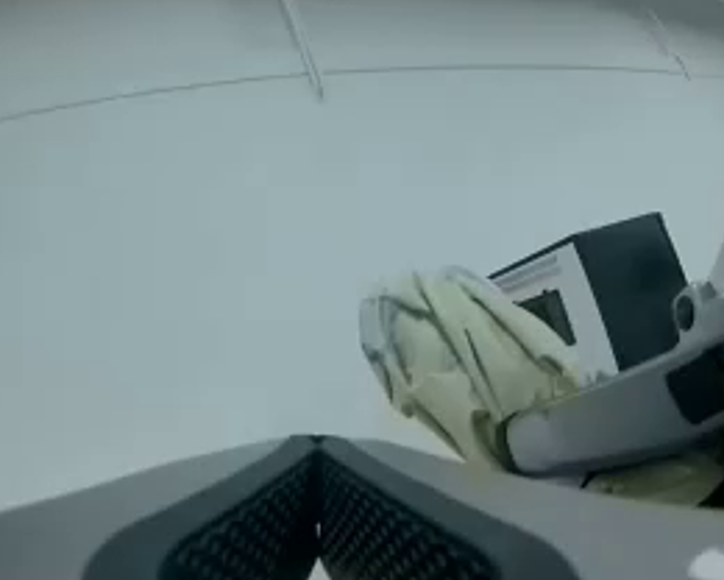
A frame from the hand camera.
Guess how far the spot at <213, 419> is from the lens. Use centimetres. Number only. 104.7
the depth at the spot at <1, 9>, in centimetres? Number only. 108.8
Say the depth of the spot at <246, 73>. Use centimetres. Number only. 133.9
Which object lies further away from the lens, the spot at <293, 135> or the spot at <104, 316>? spot at <293, 135>
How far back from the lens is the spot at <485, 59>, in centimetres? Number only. 168.2
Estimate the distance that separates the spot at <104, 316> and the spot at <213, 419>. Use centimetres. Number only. 41.3
